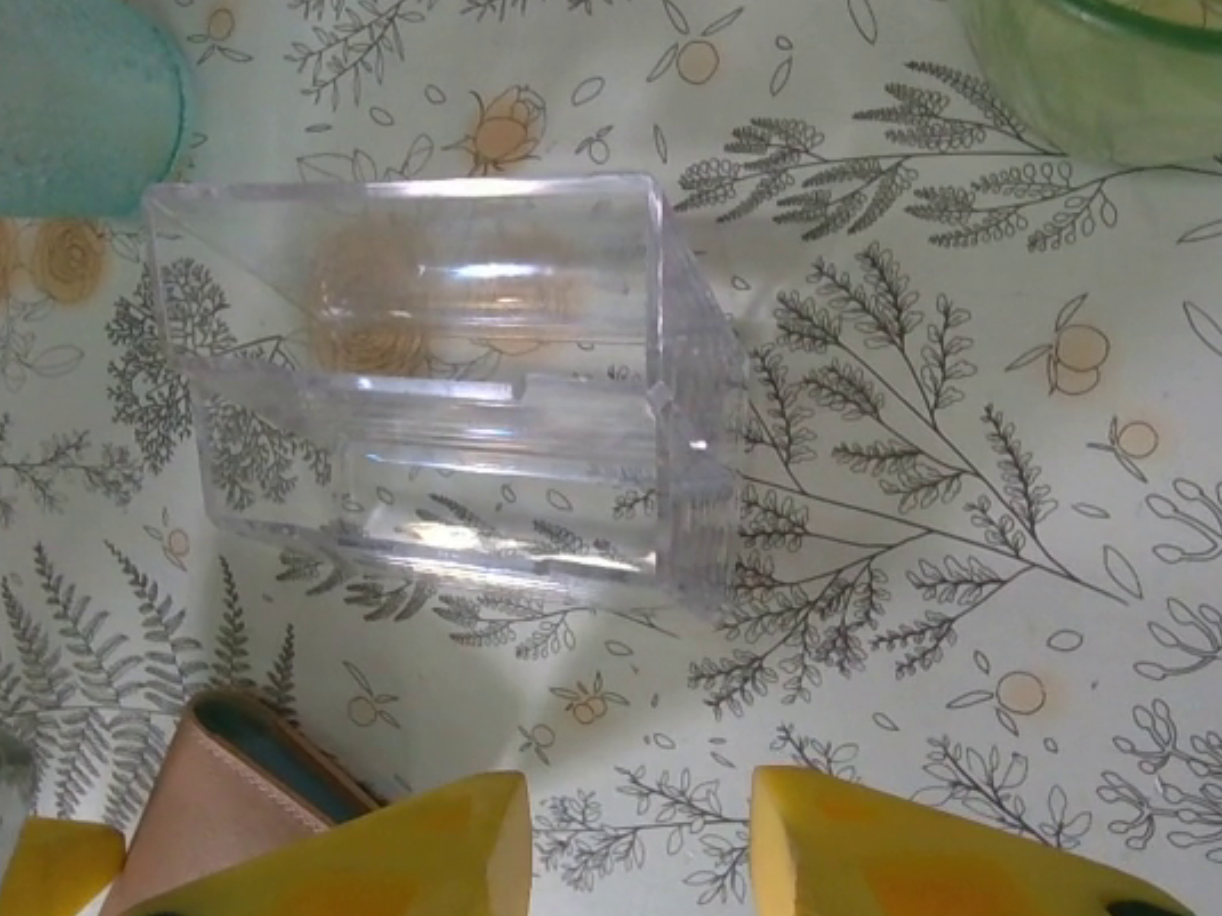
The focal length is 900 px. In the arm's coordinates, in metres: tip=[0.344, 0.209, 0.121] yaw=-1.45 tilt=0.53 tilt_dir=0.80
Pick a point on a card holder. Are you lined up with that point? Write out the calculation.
Card holder: at (245, 786)
Where the gripper would land: (808, 619)
Offset right in the image ≈ -0.140 m
Offset up in the image ≈ -0.047 m
Image right, in the arm's axes = (cos(yaw), sin(yaw)) = (cos(-1.45), sin(-1.45)) = (0.121, -0.993)
Image up, in the arm's axes = (-sin(yaw), cos(yaw)) = (0.993, 0.121)
Move = offset right * image right + offset up * image up = -0.140 * (0.121, -0.993) + (-0.047) * (0.993, 0.121) = (-0.064, 0.133) m
Goal = tip + move = (0.344, 0.209) + (-0.064, 0.133) = (0.280, 0.342) m
Distance to move = sqrt((-0.064)^2 + 0.133^2) = 0.148 m
Lined up (within 0.02 m)? 0.148 >= 0.02, so no
